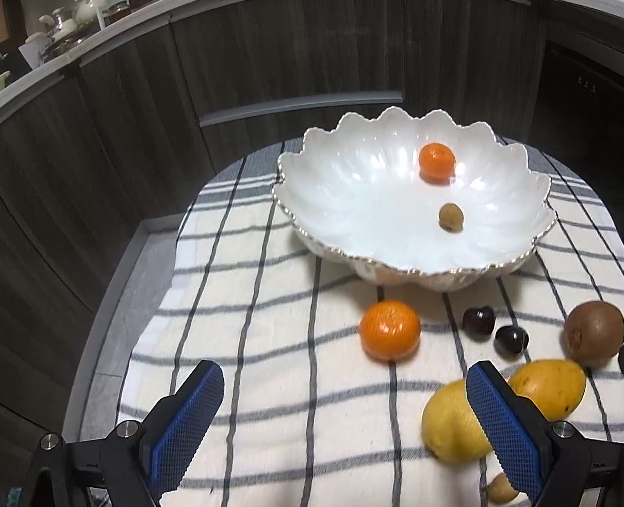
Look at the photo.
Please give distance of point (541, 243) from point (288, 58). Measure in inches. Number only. 29
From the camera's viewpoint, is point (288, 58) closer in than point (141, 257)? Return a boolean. true
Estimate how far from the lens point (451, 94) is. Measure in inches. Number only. 30
